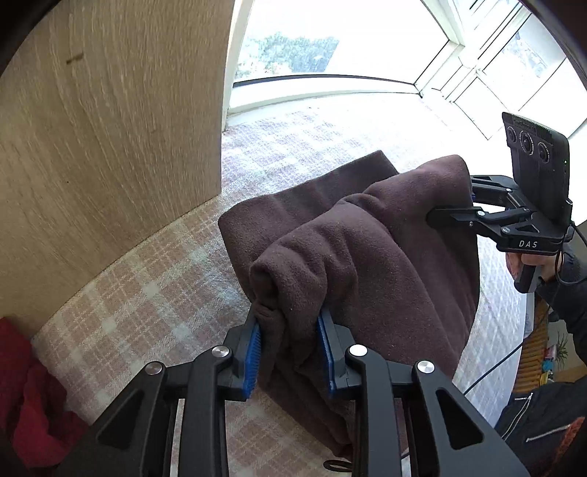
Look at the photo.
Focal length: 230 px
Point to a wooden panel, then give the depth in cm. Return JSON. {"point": [110, 147], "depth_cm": 8.1}
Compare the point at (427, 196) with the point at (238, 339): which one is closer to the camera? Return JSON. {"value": "point at (238, 339)"}
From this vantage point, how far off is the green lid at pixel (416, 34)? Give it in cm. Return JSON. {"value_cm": null}
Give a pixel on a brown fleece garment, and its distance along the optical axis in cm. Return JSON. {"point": [367, 257], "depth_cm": 13.6}
